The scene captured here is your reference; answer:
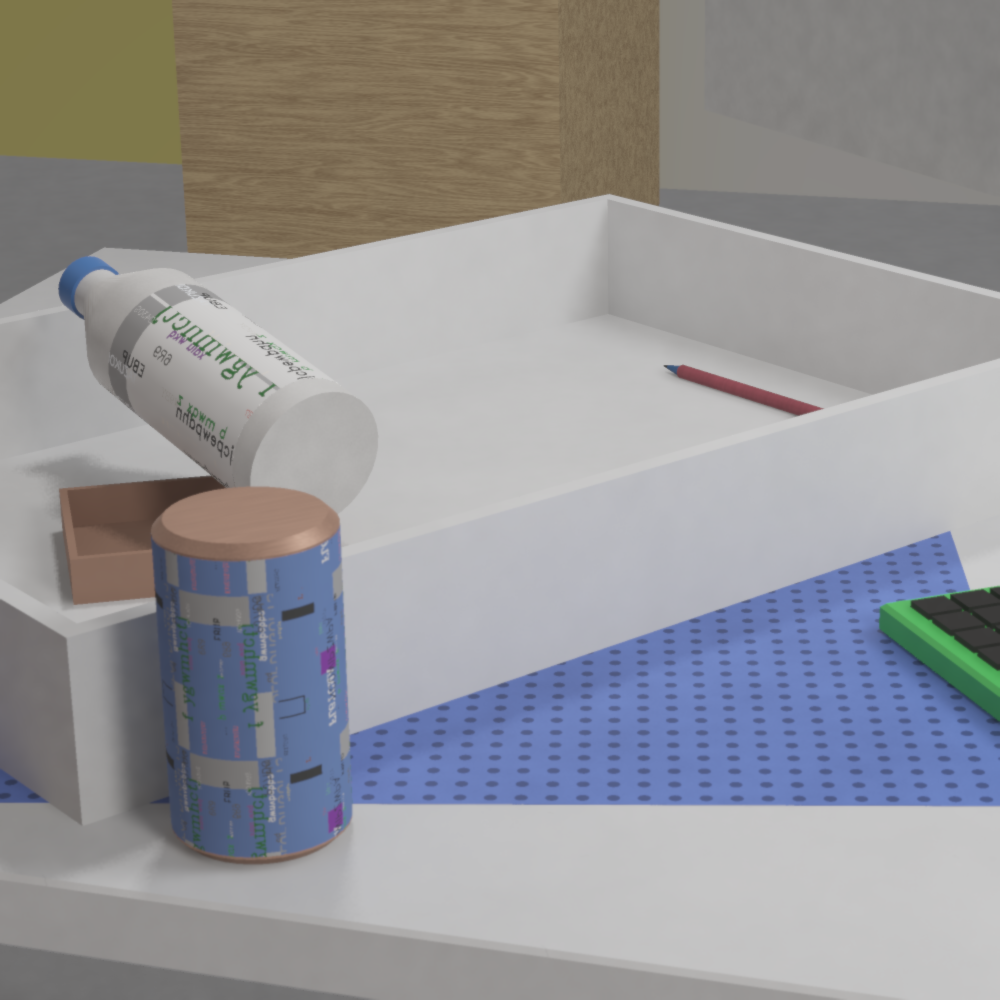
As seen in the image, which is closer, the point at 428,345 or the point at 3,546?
the point at 3,546

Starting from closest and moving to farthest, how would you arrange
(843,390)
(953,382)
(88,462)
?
(953,382) < (88,462) < (843,390)

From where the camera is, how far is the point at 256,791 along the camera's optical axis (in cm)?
89.0

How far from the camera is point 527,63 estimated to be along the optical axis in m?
3.137

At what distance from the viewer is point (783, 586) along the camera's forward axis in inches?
44.99

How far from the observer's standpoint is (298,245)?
3.312 metres

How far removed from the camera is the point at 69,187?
5.805 metres

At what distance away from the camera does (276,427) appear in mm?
1122

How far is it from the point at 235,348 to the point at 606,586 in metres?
0.216

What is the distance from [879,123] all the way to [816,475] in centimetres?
486.1

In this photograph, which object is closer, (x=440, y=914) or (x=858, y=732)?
(x=440, y=914)

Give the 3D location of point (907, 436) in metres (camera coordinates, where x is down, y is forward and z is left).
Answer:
(-0.029, 1.170, -0.187)

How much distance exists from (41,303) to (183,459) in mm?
350

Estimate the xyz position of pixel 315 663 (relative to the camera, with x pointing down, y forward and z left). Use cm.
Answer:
(5.7, 88.4, 6.4)

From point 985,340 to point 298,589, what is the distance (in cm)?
56.9

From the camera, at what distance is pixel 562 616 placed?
1061 millimetres

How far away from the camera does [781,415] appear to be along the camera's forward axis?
136.9 centimetres
